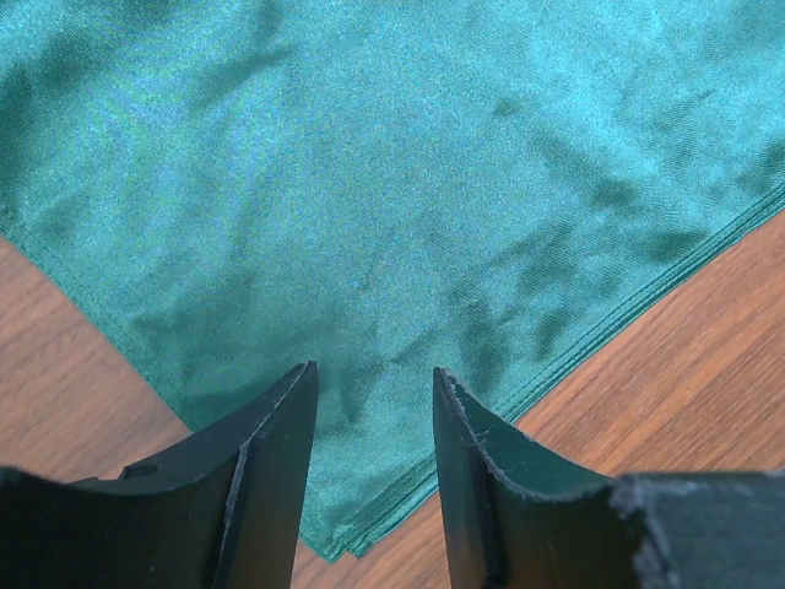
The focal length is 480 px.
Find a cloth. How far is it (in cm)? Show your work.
Location: (380, 190)
Edge pixels: (52, 279), (683, 279)
Apparent size = 683 − 52 = 631 px
Physical size ≈ 26.4 cm
Depth = focal length × physical size ÷ apparent size = 480 × 26.4 ÷ 631 = 20.1 cm
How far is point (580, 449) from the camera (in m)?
0.23
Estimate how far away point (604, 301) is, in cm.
21.7
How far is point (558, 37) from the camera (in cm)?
19.1
